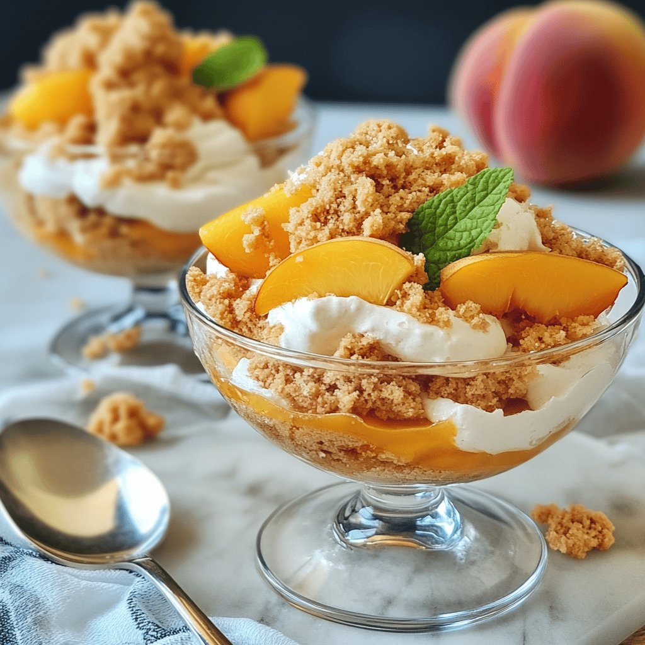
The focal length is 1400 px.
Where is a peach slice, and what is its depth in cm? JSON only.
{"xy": [532, 285], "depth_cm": 32.0}
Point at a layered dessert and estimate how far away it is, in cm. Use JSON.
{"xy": [405, 312], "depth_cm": 31.3}
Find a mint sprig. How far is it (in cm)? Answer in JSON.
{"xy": [456, 220], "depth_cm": 32.7}
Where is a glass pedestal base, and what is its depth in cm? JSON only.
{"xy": [402, 562], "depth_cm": 35.4}
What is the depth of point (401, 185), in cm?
33.8
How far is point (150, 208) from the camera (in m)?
0.47
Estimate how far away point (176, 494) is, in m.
0.39
